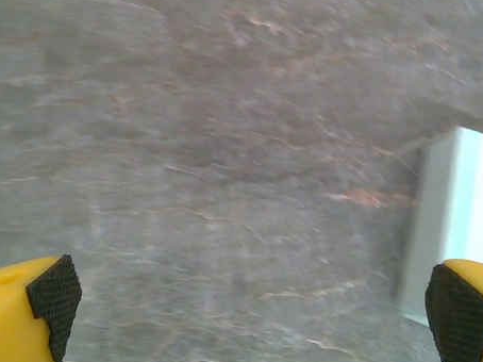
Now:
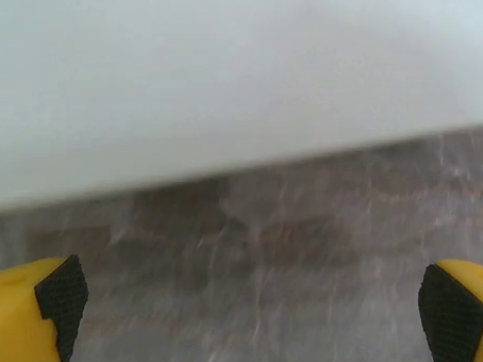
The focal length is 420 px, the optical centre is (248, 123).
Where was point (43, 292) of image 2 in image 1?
on the gripper
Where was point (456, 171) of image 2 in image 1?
[331, 134]
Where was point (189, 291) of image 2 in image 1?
[198, 193]
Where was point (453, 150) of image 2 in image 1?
[329, 124]
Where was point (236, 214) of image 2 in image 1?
[219, 157]
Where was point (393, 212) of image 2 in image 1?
[299, 155]
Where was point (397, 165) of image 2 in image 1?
[299, 132]
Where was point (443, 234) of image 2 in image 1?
[327, 165]
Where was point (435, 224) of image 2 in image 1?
[322, 160]
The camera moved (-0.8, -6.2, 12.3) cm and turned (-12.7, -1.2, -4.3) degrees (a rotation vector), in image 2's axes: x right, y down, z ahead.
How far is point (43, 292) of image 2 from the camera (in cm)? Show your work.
Match in image 1: it moves with the camera, so can't triangulate
Depth ≈ 7.7 cm
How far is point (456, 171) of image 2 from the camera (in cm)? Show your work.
Match in image 1: (331, 134)
Lens distortion: small
With the camera's turn undone = (331, 134) rotated by (12.7, 1.2, 4.3) degrees = (344, 47)
Shift in y = 47 − 171 = -124 px
Pixels from centre = 47 − 123 = -76 px
Depth = (focal length × move down − pixels from centre × move ahead) / shift = (420 × (-6.2) − (-76) × 12.3) / (-124) = (-2604 − (-934.8)) / (-124) = -1669.2 / (-124) = 13.5 cm
